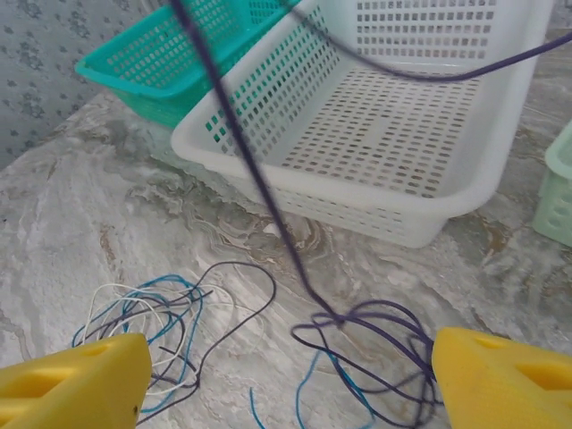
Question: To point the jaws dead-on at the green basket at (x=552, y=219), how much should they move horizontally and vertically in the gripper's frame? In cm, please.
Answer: Right: 20 cm; down: 4 cm

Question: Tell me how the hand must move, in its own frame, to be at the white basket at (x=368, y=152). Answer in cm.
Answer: Right: 9 cm; down: 3 cm; forward: 30 cm

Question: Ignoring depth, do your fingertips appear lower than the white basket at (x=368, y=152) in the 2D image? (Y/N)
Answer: Y

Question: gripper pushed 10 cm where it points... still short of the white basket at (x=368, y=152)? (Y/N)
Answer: Y

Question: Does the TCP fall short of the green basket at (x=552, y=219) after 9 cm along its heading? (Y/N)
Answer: Y

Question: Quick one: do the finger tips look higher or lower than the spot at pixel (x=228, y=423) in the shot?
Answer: Higher

